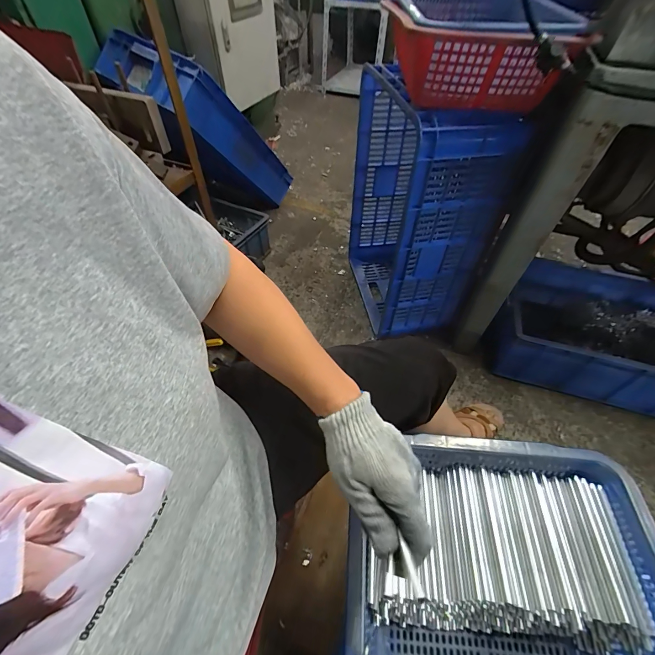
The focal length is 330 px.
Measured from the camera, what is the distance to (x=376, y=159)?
1.017m

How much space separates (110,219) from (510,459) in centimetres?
50.8

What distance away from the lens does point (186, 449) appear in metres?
0.199

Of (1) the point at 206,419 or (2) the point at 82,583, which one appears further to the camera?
(1) the point at 206,419

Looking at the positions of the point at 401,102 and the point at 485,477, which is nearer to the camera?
the point at 485,477

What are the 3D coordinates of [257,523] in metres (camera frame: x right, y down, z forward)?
(-0.067, 0.190, 0.323)

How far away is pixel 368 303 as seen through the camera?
113.2cm

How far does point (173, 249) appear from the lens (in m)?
0.247

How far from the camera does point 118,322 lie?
18.2cm

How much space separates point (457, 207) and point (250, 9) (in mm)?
1246

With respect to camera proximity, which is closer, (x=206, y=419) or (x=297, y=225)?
(x=206, y=419)

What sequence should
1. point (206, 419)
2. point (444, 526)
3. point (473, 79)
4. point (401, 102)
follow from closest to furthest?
point (206, 419) < point (444, 526) < point (473, 79) < point (401, 102)

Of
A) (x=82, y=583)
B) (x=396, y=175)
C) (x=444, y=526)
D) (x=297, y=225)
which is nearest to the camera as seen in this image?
(x=82, y=583)

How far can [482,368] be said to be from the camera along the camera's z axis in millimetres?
973

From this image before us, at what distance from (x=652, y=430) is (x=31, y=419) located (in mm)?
1215

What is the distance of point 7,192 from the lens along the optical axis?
0.465ft

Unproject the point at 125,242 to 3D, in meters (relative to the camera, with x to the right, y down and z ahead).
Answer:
(-0.115, -0.048, 0.189)

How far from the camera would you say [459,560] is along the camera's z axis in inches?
16.05

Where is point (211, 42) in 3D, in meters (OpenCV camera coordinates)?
(-0.437, -1.069, 1.253)

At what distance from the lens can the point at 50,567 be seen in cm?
12.8

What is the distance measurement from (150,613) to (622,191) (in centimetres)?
95.7

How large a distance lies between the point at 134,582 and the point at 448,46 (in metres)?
0.697

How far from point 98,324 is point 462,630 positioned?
540 millimetres
